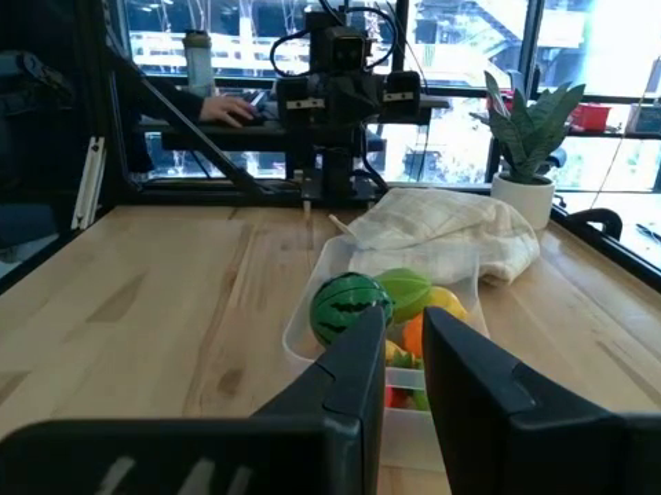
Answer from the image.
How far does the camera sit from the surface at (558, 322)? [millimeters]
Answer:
I'd estimate 429 mm.
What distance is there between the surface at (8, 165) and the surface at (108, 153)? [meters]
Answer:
approx 0.221 m
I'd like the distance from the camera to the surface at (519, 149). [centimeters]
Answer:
The depth is 64.8 cm.
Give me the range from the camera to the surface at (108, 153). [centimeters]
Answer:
The surface at (108, 153) sits about 71.0 cm away.
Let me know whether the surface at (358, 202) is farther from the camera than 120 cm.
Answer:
no
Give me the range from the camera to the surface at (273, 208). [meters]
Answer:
I'd say 0.742 m.
